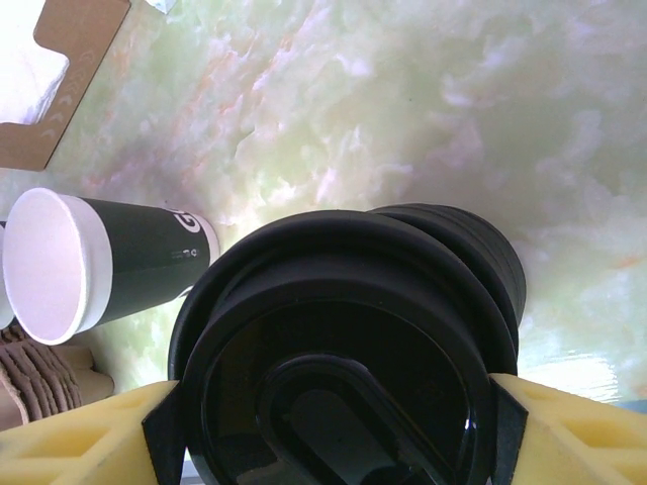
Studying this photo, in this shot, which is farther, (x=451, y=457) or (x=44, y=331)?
(x=44, y=331)

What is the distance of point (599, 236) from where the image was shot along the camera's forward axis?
181mm

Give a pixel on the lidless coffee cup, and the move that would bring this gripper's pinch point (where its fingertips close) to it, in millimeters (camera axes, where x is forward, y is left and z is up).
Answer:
(112, 263), offset (118, 117, 26)

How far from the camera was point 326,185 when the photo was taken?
9.85 inches

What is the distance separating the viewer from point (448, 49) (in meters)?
0.209

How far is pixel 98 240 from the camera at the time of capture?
20.6 cm

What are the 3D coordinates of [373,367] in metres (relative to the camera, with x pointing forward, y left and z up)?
(0.084, -0.010, -0.026)

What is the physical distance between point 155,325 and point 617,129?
13.72 inches

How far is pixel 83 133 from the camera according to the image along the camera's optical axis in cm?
37.8

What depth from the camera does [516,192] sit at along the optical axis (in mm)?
197

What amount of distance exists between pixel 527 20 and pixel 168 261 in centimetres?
23.9

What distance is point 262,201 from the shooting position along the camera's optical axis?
27.6cm

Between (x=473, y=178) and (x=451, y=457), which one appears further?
(x=473, y=178)

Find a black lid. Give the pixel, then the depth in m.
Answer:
(344, 405), 0.085 m

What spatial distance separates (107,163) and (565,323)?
38.0 cm

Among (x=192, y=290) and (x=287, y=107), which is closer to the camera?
(x=192, y=290)

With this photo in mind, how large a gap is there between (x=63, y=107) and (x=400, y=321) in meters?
0.417

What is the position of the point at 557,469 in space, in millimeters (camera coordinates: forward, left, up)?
(61, -36, -36)

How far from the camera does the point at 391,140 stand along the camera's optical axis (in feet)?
0.746
